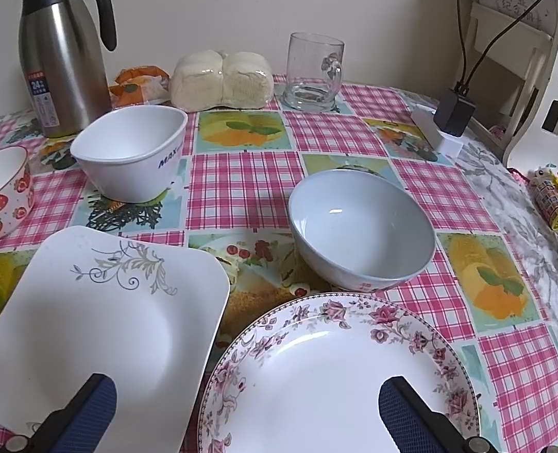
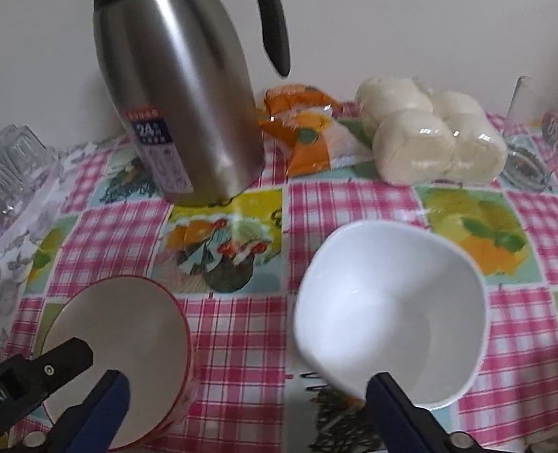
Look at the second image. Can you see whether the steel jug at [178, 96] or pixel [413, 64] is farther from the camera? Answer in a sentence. Pixel [413, 64] is further away.
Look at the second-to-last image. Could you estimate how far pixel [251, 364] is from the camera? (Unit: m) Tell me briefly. Roughly 0.177 meters.
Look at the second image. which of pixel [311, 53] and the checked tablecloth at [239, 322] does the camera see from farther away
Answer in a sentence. I think pixel [311, 53].
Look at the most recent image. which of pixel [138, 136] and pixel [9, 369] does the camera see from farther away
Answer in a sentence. Pixel [138, 136] is deeper.
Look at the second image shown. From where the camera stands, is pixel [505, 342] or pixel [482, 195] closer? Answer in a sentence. That would be pixel [505, 342].
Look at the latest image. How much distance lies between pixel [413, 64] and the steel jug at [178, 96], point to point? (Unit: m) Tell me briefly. Around 0.337 meters, point to point.
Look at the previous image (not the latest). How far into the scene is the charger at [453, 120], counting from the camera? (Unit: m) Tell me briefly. Maybe 0.408 meters.
